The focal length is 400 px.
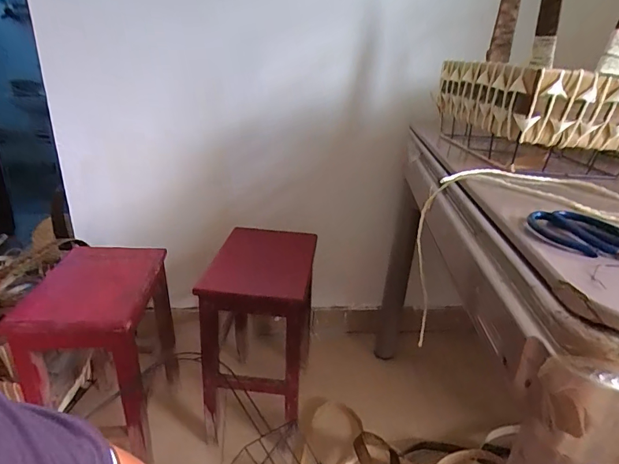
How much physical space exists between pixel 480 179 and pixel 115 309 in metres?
0.687

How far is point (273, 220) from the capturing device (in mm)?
1381

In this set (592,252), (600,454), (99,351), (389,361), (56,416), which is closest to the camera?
(56,416)

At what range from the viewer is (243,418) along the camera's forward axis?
1080mm

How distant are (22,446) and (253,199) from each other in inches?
43.09

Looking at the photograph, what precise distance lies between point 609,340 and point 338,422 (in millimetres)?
926

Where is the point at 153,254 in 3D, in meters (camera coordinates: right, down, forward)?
(-0.385, 0.056, 0.998)

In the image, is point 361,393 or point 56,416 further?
point 361,393

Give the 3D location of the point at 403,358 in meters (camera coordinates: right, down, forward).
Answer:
(0.321, 0.429, 1.369)

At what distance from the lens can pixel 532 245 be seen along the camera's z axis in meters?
0.389

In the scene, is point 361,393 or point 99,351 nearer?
point 99,351

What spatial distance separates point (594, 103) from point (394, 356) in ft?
3.369

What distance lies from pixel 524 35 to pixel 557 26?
61 millimetres

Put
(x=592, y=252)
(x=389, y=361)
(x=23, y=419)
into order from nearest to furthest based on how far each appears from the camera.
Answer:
(x=23, y=419), (x=592, y=252), (x=389, y=361)

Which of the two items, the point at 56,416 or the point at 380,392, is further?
the point at 380,392

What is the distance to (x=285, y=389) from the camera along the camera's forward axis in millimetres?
936

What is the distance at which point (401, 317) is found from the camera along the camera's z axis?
55.25 inches

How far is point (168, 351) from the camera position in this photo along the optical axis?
3.684 feet

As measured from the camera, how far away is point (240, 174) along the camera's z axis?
4.023 feet

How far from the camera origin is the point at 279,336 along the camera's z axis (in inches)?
52.65

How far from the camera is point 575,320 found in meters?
0.299

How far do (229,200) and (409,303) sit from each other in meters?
0.710

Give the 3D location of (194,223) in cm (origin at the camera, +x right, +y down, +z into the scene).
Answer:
(-40.3, -3.1, 141.8)
